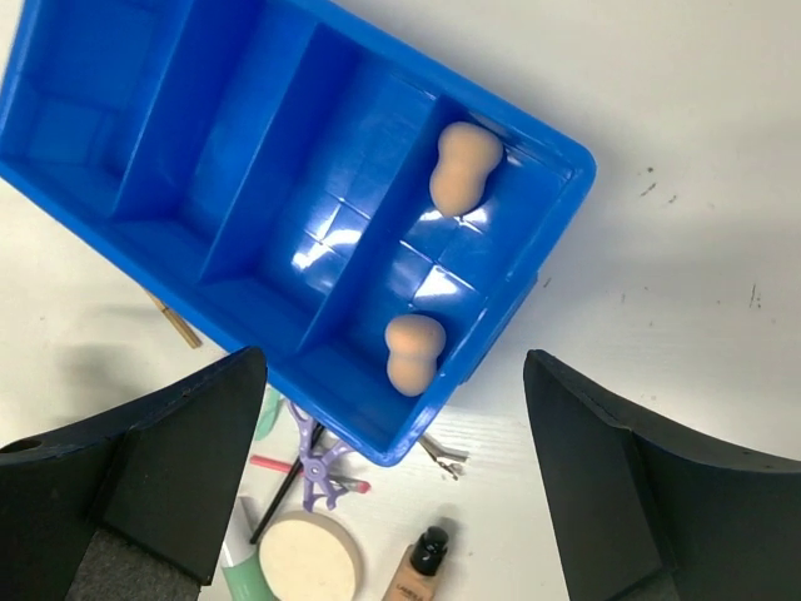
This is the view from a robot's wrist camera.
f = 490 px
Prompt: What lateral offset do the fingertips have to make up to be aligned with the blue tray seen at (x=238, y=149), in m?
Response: 0.124 meters to the left.

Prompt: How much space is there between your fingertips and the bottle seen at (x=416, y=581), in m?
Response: Approx. 0.269 meters.

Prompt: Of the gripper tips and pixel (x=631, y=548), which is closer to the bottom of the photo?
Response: Pixel (x=631, y=548).

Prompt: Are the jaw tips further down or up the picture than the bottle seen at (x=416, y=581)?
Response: Up.

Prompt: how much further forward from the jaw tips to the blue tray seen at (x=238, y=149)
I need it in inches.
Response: Approx. 9.2 inches.

